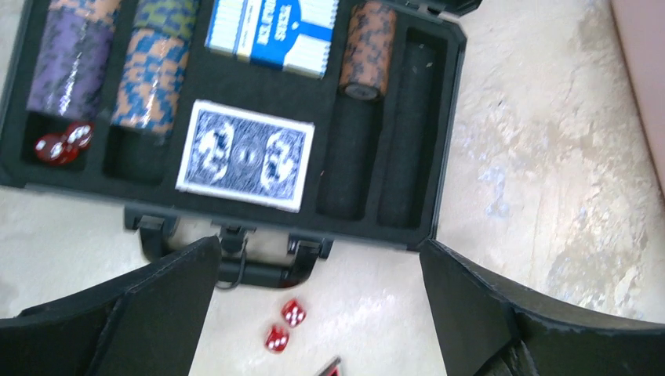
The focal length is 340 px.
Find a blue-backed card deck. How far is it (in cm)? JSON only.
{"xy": [245, 154], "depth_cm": 25.4}
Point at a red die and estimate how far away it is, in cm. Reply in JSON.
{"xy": [277, 334], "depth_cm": 29.9}
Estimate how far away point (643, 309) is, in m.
0.408
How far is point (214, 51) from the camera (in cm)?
25.4
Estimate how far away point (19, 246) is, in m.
0.272
